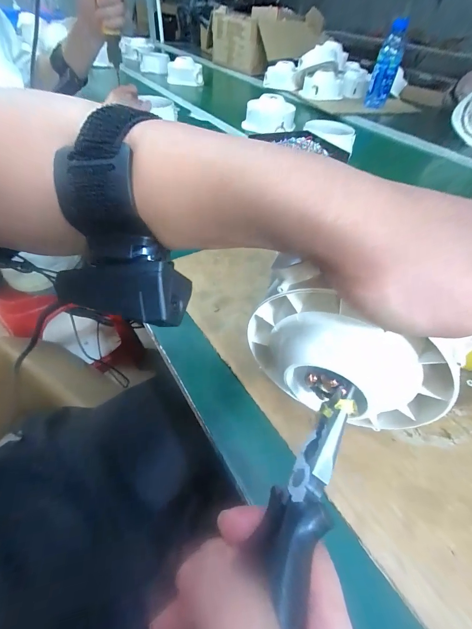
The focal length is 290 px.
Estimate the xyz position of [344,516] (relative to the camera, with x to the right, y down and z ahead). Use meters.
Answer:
(0.071, 0.133, 0.190)

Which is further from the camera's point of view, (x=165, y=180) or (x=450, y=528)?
(x=450, y=528)

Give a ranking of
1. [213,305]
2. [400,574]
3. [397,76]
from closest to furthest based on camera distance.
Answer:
[400,574], [213,305], [397,76]

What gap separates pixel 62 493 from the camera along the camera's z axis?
25.5 centimetres

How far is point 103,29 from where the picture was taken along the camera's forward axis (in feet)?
1.886

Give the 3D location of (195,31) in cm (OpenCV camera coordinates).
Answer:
(-22.6, -156.8, 160.5)

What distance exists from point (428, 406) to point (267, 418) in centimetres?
11.2

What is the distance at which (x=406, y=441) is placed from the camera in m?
0.226

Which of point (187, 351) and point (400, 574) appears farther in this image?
point (187, 351)

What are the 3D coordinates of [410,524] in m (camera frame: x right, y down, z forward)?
(0.113, 0.136, 0.188)

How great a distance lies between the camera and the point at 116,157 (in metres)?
0.125

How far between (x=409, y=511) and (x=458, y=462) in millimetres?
60

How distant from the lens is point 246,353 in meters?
0.267

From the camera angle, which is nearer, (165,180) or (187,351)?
(165,180)

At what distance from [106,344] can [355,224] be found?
1.263m

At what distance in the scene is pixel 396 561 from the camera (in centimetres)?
17.5

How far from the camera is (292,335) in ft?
0.605

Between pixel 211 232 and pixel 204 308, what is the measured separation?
0.163 metres

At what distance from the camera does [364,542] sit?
0.182m

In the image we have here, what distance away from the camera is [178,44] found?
166.3 centimetres

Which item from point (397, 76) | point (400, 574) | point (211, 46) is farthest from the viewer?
point (211, 46)

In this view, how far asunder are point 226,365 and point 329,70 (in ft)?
3.755

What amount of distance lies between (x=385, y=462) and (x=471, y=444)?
0.076 meters
